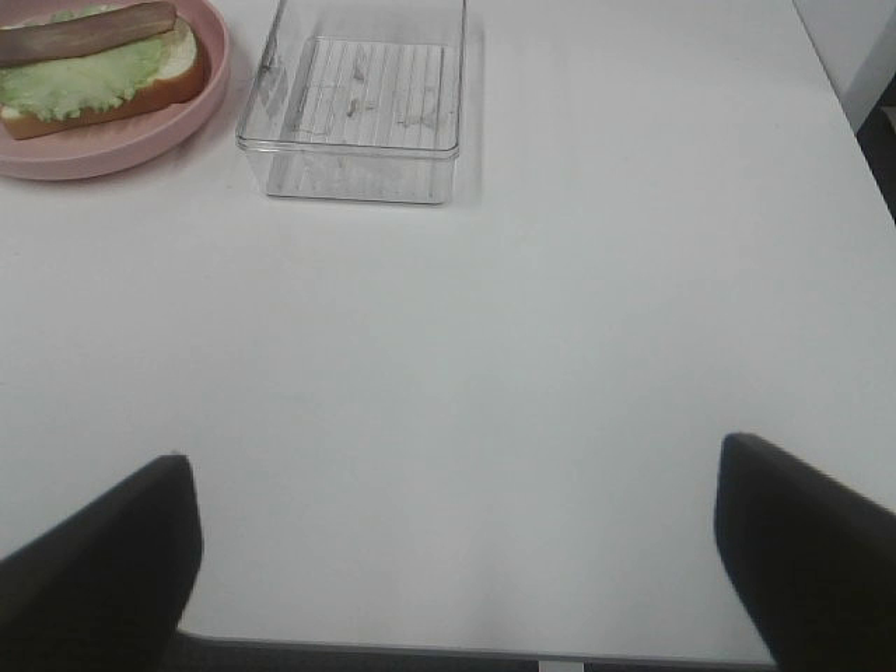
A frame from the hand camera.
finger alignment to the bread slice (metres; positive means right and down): -0.176, -0.048
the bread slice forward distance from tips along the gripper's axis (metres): 0.410
